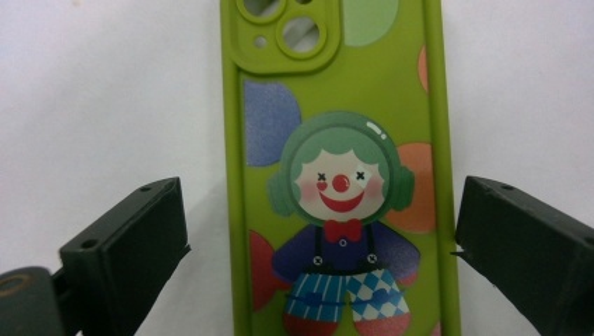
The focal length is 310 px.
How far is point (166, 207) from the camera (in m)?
0.079
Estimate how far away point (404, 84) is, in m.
0.106
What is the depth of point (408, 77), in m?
0.106
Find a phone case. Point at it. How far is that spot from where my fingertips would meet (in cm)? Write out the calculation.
Where the fingertips would meet: pixel (323, 188), depth ≈ 11.4 cm
Phone case: pixel (341, 205), depth ≈ 10.6 cm
Ahead = object depth − fingertip depth = 10.6 − 11.4 = -0.8 cm
Right of the fingertips ≈ 0.6 cm
Down from the fingertips ≈ 0.5 cm
Distance = √(ahead² + right² + down²) = √((-0.8)² + 0.6² + 0.5²) = 1.1 cm
